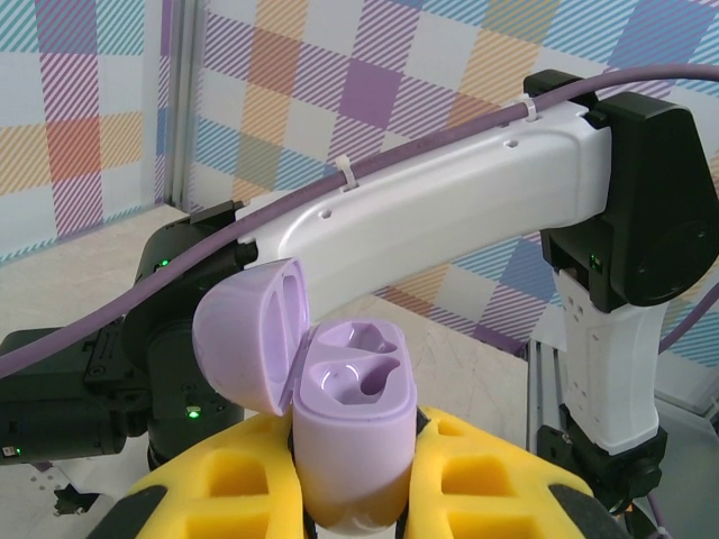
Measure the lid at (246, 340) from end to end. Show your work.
True size ≈ 2.6 cm
Endpoints: (231, 399), (267, 264)
Size in pixels = √((267 - 231)² + (399 - 264)²) = 140 px
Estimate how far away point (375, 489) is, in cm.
6.7
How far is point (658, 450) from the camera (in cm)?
39.2
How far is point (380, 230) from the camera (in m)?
0.203
